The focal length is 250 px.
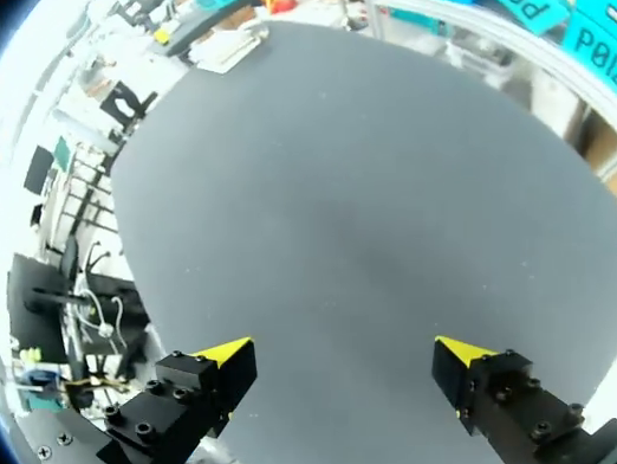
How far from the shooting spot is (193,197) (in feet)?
1.314

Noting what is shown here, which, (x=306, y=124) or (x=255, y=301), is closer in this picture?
(x=255, y=301)

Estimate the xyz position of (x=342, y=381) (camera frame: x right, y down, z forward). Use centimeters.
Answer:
(3.2, 16.3, 23.7)

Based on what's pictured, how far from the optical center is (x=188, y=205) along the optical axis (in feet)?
1.309

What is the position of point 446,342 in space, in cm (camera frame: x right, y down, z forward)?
(6.2, 5.0, 9.4)

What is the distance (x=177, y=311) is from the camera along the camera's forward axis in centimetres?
34.3

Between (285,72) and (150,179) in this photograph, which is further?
(150,179)

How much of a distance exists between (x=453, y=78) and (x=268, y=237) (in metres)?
0.384

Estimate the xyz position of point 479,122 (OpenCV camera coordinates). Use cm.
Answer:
(23.4, -16.2, 27.1)

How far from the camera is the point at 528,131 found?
9.44 inches

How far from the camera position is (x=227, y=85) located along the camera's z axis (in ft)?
1.600

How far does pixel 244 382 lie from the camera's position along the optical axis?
0.316ft

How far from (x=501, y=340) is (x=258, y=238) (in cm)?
32.1

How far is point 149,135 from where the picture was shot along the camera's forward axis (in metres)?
0.564

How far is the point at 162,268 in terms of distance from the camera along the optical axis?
0.383 metres

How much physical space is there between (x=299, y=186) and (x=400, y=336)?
22.2 centimetres

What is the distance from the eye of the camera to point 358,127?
0.328 meters

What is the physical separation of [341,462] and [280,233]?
29.8 centimetres

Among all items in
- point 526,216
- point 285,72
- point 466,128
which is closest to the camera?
point 526,216

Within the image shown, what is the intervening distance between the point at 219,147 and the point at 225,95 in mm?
162

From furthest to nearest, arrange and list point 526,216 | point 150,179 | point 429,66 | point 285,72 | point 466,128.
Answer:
1. point 150,179
2. point 285,72
3. point 429,66
4. point 466,128
5. point 526,216

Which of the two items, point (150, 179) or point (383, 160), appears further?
point (150, 179)

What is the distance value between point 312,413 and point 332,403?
3.0 centimetres
